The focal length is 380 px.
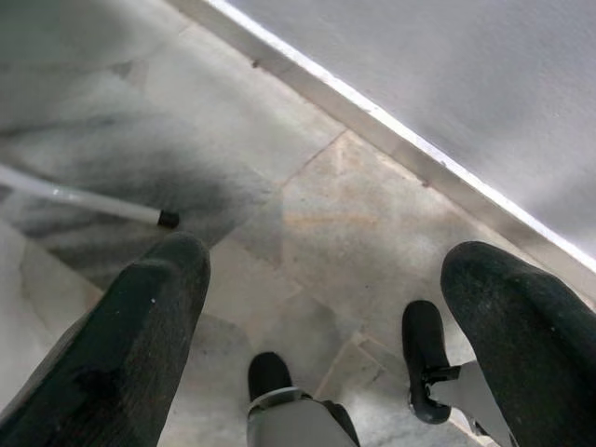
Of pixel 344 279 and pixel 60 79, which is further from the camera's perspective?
pixel 60 79

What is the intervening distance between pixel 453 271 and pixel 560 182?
522 mm

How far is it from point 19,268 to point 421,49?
70.6cm

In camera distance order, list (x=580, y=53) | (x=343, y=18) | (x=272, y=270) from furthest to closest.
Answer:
1. (x=272, y=270)
2. (x=343, y=18)
3. (x=580, y=53)

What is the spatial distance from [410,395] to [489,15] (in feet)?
1.850

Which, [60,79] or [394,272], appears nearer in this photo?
[394,272]

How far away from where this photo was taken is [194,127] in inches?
27.95

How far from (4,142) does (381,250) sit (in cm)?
77.3

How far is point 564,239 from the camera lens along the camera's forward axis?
613 mm

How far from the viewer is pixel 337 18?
0.512 meters

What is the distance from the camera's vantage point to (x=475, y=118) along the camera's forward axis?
509 millimetres

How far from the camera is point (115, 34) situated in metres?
0.789

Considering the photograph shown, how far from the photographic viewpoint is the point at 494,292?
0.078 meters

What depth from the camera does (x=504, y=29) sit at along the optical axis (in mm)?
375

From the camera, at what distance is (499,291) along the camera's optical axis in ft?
0.252

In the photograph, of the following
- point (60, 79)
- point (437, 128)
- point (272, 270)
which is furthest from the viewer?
point (60, 79)

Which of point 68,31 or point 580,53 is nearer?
point 580,53

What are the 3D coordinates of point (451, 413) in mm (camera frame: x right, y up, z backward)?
(254, -321, -633)

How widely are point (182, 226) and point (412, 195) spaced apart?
423 mm

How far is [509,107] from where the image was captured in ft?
1.492

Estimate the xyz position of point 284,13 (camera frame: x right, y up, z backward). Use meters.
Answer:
(-0.025, 0.320, -0.574)

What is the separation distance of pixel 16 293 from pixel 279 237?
1.470ft

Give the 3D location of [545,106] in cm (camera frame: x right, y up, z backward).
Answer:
(27.7, 13.2, -42.3)
